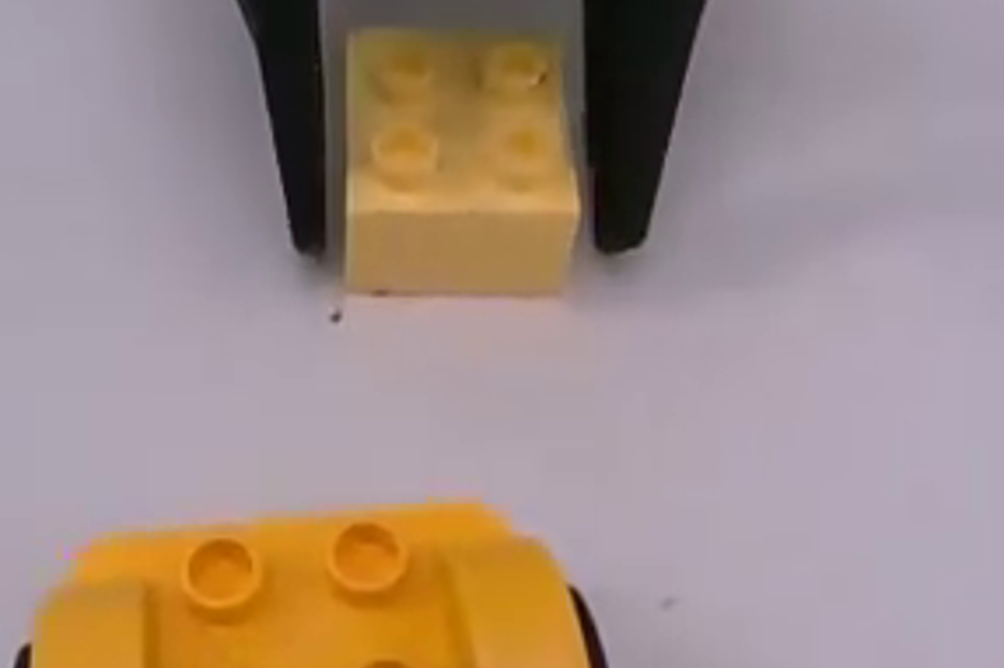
width of the paler yellow block located at x=460, y=138 in scene: 0.031 m
the paler yellow block located at x=460, y=138 depth (from camera): 0.193 m
